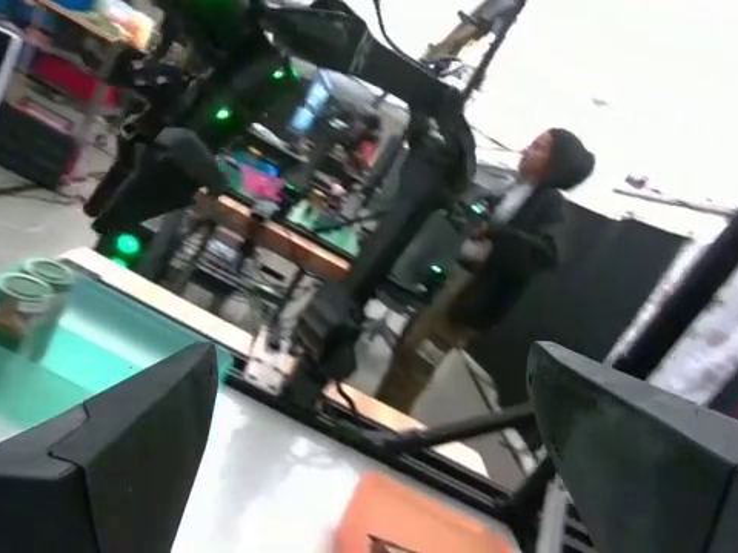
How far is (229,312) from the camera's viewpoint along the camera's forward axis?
262.6 centimetres

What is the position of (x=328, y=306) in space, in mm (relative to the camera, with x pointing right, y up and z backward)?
(-54, -39, -648)

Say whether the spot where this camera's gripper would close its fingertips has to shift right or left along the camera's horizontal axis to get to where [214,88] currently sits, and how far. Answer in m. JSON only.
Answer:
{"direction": "left", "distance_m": 0.122}

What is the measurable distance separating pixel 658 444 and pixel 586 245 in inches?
155.40

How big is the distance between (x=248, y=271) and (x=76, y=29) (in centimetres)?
280.4

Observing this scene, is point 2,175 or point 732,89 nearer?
point 2,175

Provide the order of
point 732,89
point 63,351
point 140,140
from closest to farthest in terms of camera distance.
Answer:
point 140,140 < point 63,351 < point 732,89

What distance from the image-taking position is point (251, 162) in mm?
2245

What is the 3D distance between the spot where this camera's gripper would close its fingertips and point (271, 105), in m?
0.349

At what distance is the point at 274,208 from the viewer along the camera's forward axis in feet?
5.775

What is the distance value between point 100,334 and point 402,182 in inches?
16.28

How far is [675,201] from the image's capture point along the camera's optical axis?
4.022 meters

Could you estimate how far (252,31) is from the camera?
0.372 metres

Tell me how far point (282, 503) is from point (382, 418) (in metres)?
0.288

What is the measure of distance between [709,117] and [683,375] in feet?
7.197

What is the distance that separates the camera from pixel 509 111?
167.26 inches

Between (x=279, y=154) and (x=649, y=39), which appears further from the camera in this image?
(x=649, y=39)

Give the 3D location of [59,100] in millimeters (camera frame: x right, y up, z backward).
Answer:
(-2567, 1461, -3927)

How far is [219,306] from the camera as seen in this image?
259.6 centimetres

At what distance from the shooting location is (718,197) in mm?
3754

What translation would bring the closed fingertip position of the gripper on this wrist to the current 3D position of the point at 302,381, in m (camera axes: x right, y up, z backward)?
(-0.094, -0.123, -0.562)

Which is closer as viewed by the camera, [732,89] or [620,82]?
[732,89]

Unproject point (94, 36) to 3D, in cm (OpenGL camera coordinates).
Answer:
(-220.9, 193.9, -383.8)

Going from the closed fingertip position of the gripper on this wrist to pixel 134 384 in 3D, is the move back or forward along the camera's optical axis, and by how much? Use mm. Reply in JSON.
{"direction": "back", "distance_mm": 32}

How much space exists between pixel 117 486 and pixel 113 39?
462.9cm

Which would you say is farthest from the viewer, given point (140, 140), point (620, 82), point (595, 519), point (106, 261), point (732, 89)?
point (620, 82)

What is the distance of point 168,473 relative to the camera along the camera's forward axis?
3.08 inches
